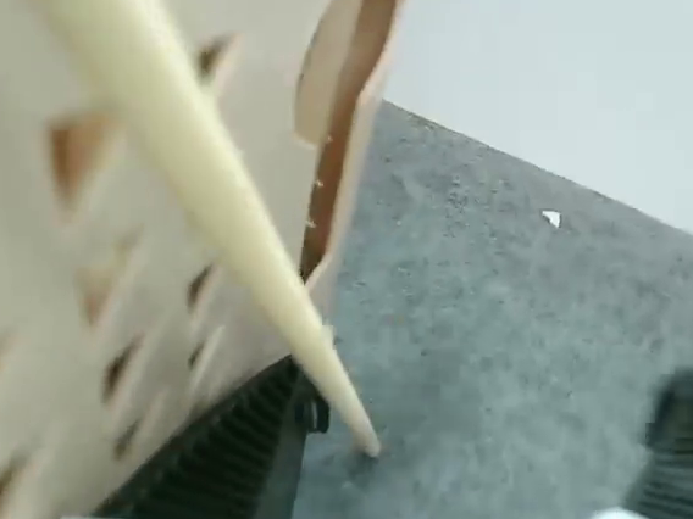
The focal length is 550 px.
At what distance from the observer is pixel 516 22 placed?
11.38 inches

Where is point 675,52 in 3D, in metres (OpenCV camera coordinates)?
(0.156, -0.098, 0.252)

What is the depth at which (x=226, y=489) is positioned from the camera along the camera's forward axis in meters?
0.09

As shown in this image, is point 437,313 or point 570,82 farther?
point 570,82

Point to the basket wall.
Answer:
[132, 234]

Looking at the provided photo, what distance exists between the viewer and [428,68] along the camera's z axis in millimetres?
334

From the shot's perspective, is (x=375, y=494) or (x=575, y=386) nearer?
(x=375, y=494)

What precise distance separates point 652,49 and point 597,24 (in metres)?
0.03

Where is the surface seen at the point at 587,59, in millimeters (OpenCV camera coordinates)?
(124, -104, 277)

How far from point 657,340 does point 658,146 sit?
111mm

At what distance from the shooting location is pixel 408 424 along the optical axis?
0.579ft

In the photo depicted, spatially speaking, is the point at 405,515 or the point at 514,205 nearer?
the point at 405,515

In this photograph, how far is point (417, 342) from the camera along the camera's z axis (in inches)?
7.88

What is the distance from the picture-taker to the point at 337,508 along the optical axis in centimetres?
15.5

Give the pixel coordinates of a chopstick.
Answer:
(215,222)

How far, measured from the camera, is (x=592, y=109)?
28.8 cm

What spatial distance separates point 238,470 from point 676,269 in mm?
251

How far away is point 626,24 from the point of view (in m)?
0.26

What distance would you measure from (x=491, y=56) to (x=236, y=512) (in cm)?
28.8
